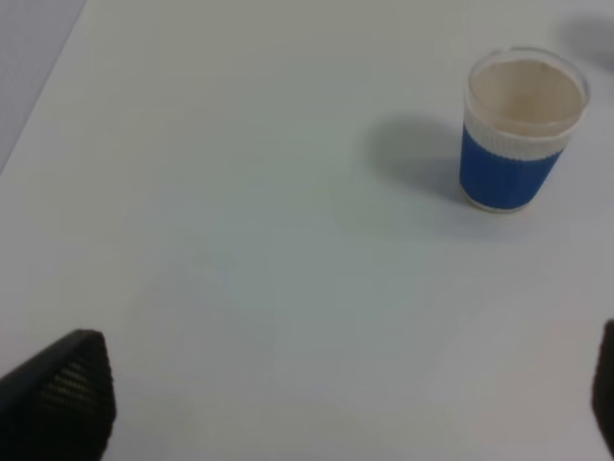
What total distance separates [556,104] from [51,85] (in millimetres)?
421

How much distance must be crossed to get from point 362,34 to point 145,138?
225mm

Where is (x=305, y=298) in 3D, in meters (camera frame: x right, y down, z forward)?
(-0.001, 0.045, 0.394)

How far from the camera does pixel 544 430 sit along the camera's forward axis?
0.331m

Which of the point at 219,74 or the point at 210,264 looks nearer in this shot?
the point at 210,264

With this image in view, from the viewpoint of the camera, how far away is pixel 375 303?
1.274 ft

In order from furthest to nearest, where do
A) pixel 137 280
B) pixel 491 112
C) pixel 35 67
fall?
pixel 35 67 → pixel 137 280 → pixel 491 112

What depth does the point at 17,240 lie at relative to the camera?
0.438 meters

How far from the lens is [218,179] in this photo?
46.4 cm

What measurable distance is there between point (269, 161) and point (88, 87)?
0.191 metres

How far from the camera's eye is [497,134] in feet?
1.161

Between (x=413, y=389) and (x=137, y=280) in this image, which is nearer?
(x=413, y=389)

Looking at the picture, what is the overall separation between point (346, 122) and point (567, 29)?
0.233 m

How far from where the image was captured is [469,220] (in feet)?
1.405

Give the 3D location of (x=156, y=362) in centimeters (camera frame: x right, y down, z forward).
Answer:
(-9.3, 8.1, 36.9)

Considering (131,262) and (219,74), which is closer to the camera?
(131,262)

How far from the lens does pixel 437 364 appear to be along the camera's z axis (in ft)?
1.176

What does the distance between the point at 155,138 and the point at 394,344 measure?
0.264 metres

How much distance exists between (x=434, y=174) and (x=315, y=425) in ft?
0.702

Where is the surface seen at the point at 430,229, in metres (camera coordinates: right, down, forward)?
(0.088, -0.001, 0.425)

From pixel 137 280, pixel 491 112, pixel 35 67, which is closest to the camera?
pixel 491 112

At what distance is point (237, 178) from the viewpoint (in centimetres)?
46.4

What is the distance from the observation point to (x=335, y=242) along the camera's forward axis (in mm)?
422
